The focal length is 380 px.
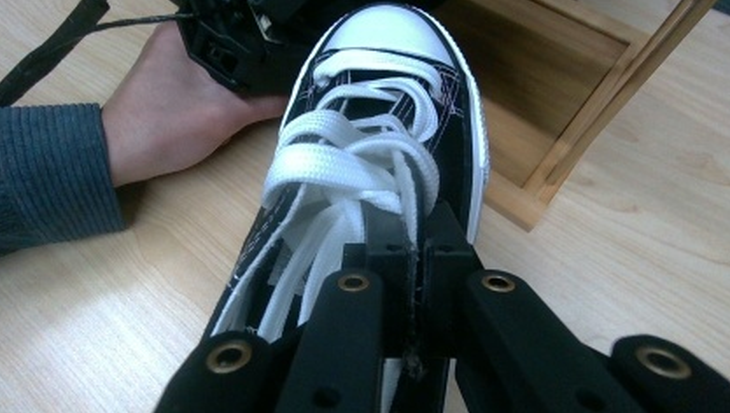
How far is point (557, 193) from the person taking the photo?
0.880ft

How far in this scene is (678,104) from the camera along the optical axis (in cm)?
30.5

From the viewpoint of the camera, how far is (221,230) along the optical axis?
0.254 meters

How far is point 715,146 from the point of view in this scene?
0.286 metres

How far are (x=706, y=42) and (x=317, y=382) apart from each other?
17.86 inches

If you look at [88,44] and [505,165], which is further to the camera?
[88,44]

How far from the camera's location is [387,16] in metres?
0.167

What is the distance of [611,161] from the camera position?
0.280 m

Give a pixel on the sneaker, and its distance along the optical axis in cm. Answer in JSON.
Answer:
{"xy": [389, 102], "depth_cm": 14.9}

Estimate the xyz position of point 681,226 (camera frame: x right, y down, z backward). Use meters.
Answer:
(0.216, 0.014, -0.257)

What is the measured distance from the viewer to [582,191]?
0.269 meters

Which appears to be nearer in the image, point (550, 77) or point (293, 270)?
point (293, 270)

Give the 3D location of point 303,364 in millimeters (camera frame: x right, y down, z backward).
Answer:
(-9, 22, -54)

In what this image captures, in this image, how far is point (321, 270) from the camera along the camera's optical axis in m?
0.108

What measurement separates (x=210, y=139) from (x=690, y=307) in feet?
1.028

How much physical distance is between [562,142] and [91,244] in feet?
1.091

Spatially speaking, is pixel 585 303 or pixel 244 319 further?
pixel 585 303

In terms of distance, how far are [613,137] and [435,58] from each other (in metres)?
0.210
